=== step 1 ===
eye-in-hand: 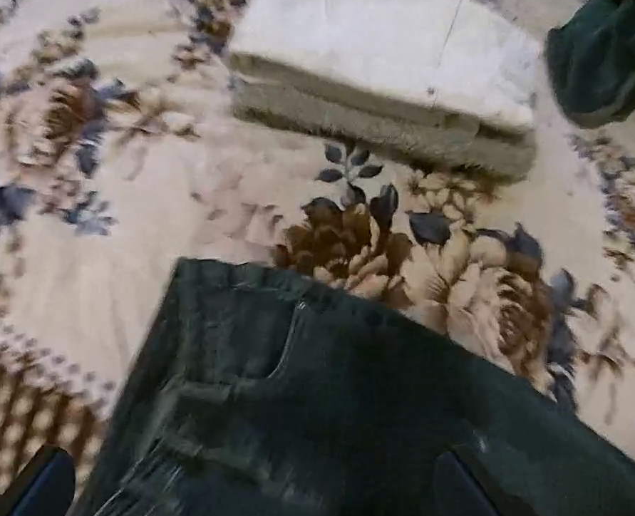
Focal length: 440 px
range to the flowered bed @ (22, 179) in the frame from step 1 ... 47.1 centimeters
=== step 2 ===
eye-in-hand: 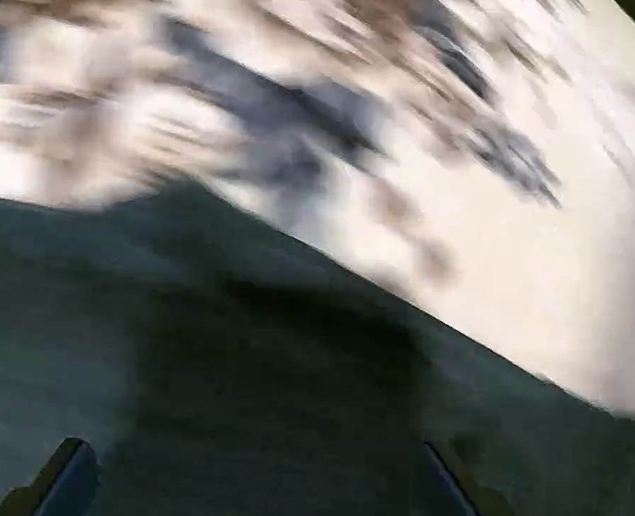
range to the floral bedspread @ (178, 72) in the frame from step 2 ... 23.3 centimeters
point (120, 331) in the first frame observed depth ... 41.1 centimeters
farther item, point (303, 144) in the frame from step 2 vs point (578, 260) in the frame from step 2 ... point (578, 260) in the frame from step 2
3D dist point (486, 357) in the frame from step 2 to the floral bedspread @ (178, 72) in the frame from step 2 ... 24.5 centimeters
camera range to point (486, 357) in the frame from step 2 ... 24.3 centimeters
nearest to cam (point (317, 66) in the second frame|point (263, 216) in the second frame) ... point (263, 216) in the second frame
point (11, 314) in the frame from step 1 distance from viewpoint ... 40.6 centimeters
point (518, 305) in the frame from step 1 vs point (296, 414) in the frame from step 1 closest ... point (296, 414) in the frame from step 1
